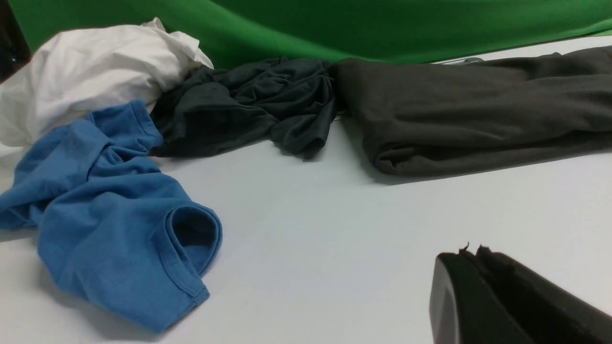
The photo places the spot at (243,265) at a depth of 36.1 centimeters.
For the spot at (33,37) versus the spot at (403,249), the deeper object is the spot at (33,37).
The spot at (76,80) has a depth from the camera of 47.6 centimeters.
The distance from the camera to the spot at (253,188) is 45.1 centimeters.
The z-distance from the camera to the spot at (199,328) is 31.5 centimeters.
